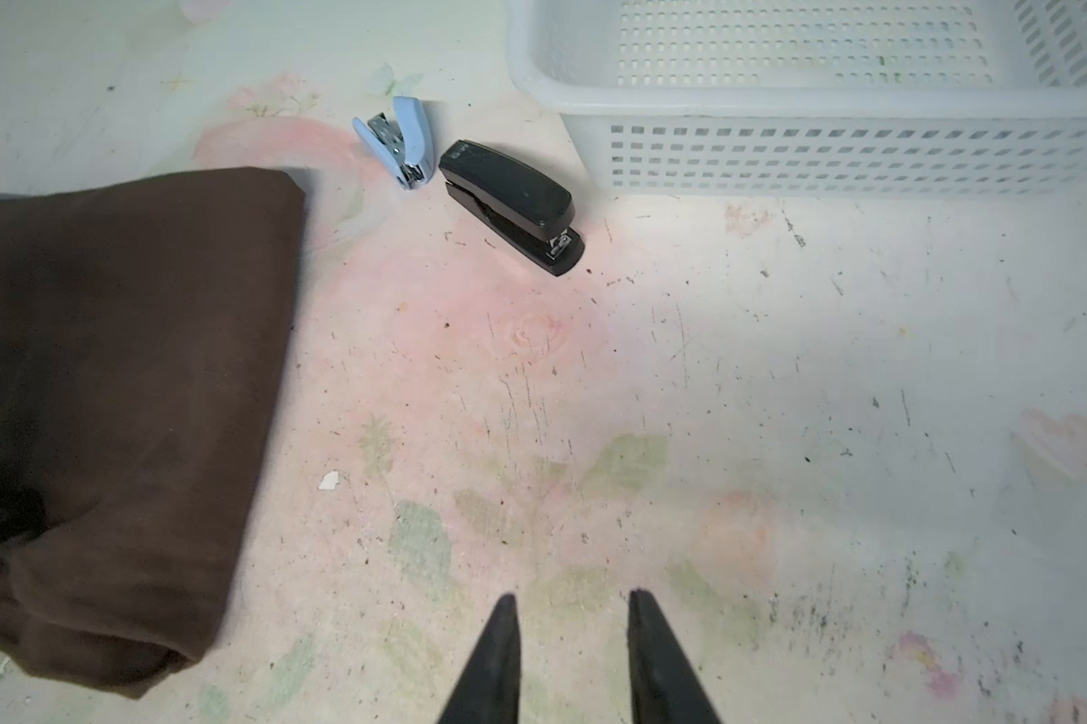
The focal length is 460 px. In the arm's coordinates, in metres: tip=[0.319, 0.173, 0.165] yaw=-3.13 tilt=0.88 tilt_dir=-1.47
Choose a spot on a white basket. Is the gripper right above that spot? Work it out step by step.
White basket: at (826, 155)
Spot straight below the gripper: (594, 583)
Offset right in the image ≈ 0.130 m
Offset up in the image ≈ 0.190 m
Image right, in the arm's axes = (cos(yaw), sin(yaw)) = (cos(-3.13), sin(-3.13)) = (-1.000, -0.012)
Image up, in the arm's axes = (-sin(yaw), cos(yaw)) = (0.012, -1.000)
Move = offset right · image right + offset up · image up = 0.130 · (-1.000, -0.012) + 0.190 · (0.012, -1.000) = (-0.128, -0.192) m
New position = tip + move = (0.319, 0.173) + (-0.128, -0.192) = (0.191, -0.019) m
Distance to move = √((-0.128)² + (-0.192)²) = 0.231 m
Lined up (within 0.02 m)? 0.231 ≥ 0.02, so no
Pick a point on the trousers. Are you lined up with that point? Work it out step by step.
Trousers: at (110, 347)
Spot straight below the gripper: (594, 583)
Offset right in the image ≈ -0.288 m
Offset up in the image ≈ 0.124 m
Image right, in the arm's axes = (cos(yaw), sin(yaw)) = (cos(-3.13), sin(-3.13)) = (-1.000, -0.012)
Image up, in the arm's axes = (-sin(yaw), cos(yaw)) = (0.012, -1.000)
Move = offset right · image right + offset up · image up = -0.288 · (-1.000, -0.012) + 0.124 · (0.012, -1.000) = (0.289, -0.121) m
New position = tip + move = (0.319, 0.173) + (0.289, -0.121) = (0.608, 0.052) m
Distance to move = √(0.289² + (-0.121)²) = 0.313 m
Lined up (within 0.02 m)? 0.313 ≥ 0.02, so no
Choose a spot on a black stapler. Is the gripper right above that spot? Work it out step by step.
Black stapler: at (511, 205)
Spot straight below the gripper: (594, 583)
Offset right in the image ≈ -0.039 m
Offset up in the image ≈ 0.186 m
Image right, in the arm's axes = (cos(yaw), sin(yaw)) = (cos(-3.13), sin(-3.13)) = (-1.000, -0.012)
Image up, in the arm's axes = (-sin(yaw), cos(yaw)) = (0.012, -1.000)
Move = offset right · image right + offset up · image up = -0.039 · (-1.000, -0.012) + 0.186 · (0.012, -1.000) = (0.041, -0.186) m
New position = tip + move = (0.319, 0.173) + (0.041, -0.186) = (0.360, -0.013) m
Distance to move = √(0.041² + (-0.186)²) = 0.190 m
Lined up (within 0.02 m)? 0.190 ≥ 0.02, so no
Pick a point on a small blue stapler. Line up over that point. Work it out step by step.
Small blue stapler: at (397, 141)
Spot straight below the gripper: (594, 583)
Offset right in the image ≈ -0.129 m
Offset up in the image ≈ 0.267 m
Image right, in the arm's axes = (cos(yaw), sin(yaw)) = (cos(-3.13), sin(-3.13)) = (-1.000, -0.012)
Image up, in the arm's axes = (-sin(yaw), cos(yaw)) = (0.012, -1.000)
Move = offset right · image right + offset up · image up = -0.129 · (-1.000, -0.012) + 0.267 · (0.012, -1.000) = (0.132, -0.265) m
New position = tip + move = (0.319, 0.173) + (0.132, -0.265) = (0.451, -0.092) m
Distance to move = √(0.132² + (-0.265)²) = 0.296 m
Lined up before the move (within 0.02 m)? 0.296 ≥ 0.02, so no
